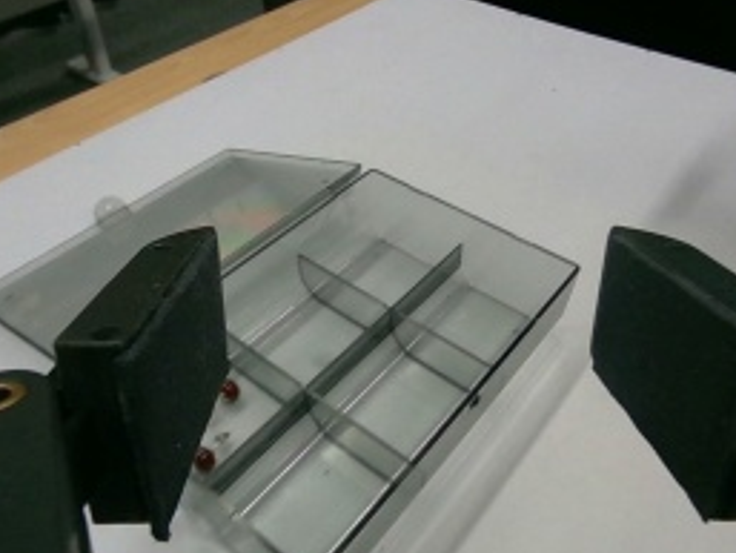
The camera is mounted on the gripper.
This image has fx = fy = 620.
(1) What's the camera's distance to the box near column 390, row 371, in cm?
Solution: about 30 centimeters
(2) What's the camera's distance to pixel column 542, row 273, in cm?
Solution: about 30 centimeters
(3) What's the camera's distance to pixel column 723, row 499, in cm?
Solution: about 8 centimeters
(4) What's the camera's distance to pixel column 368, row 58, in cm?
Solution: about 54 centimeters
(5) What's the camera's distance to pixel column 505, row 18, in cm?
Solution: about 61 centimeters
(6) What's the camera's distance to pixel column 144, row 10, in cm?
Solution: about 238 centimeters
